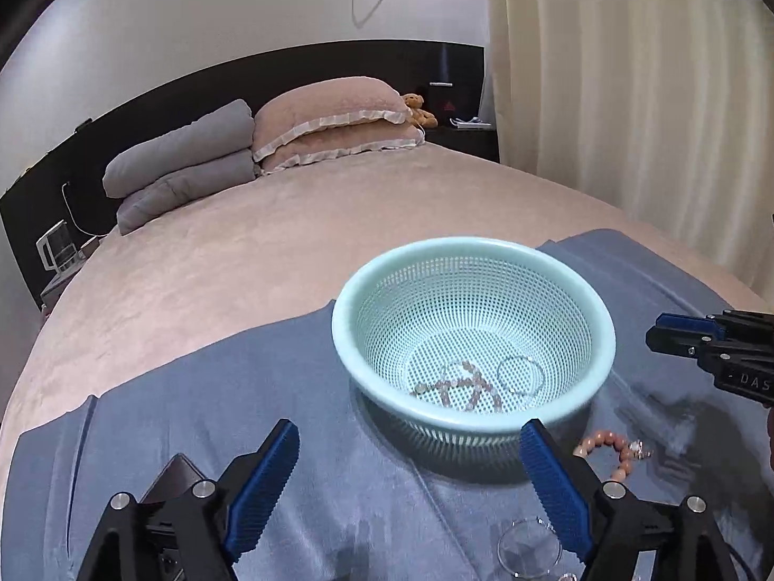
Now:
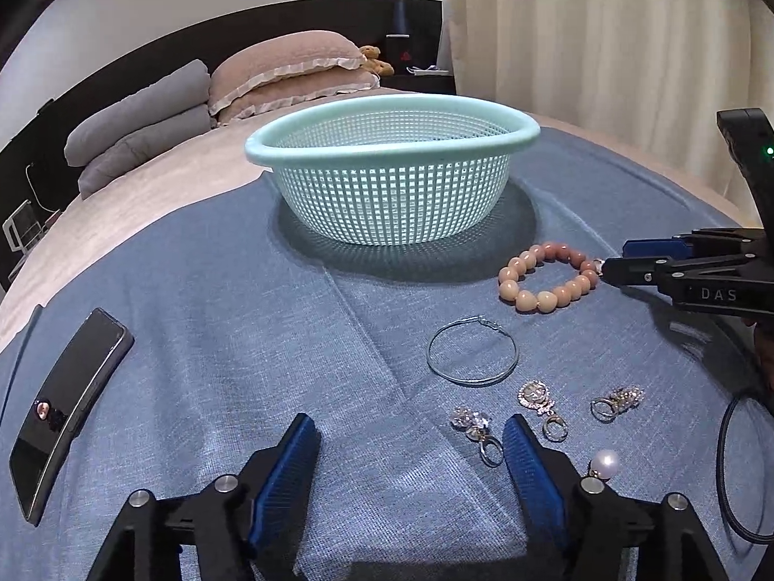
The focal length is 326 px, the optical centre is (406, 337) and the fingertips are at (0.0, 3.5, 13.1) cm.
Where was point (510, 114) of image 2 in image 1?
[584, 291]
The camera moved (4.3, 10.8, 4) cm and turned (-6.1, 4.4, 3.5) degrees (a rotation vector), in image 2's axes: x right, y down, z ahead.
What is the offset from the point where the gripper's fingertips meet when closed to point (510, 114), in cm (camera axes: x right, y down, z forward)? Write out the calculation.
In image 1: (584, 291)
Lens distortion: too large to triangulate
Estimated depth: about 19.9 cm
Right of the camera: about 8.0 cm
Down from the camera: about -17.1 cm
From the fingertips = (right, down, depth) - fingertips = (8.0, -17.1, 19.9) - (0.0, 3.5, 13.1) = (8.0, -20.6, 6.8) cm
Between the fingers? no
